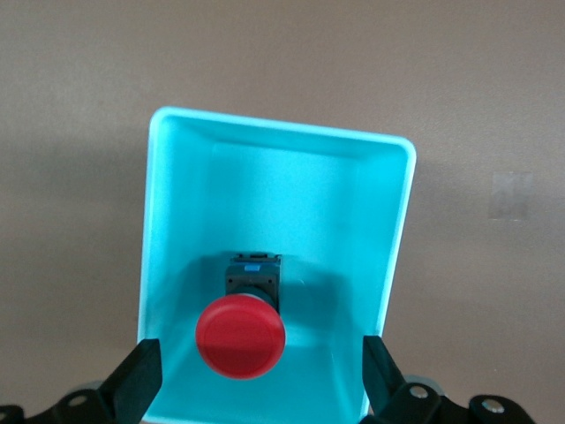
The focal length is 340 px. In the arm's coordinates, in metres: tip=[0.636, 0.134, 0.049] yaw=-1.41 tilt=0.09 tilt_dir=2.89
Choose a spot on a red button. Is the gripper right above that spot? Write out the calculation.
Red button: pixel (240, 330)
Spot straight below the gripper: (263, 345)
Error right in the picture ~ -0.007 m
Error up in the picture ~ 0.018 m
Picture right, in the arm's axes = (cos(yaw), sin(yaw)) = (cos(-1.41), sin(-1.41)) = (0.160, -0.987)
Picture up, in the arm's axes = (-sin(yaw), cos(yaw)) = (0.987, 0.160)
Move = error right * picture right + error up * picture up = -0.007 * (0.160, -0.987) + 0.018 * (0.987, 0.160) = (0.017, 0.010) m
Goal = tip + move = (0.636, 0.134) + (0.017, 0.010) = (0.653, 0.144) m
Distance to move = sqrt(0.017**2 + 0.010**2) = 0.01972 m
Lined up (within 0.02 m)? 0.01972 < 0.02, so yes
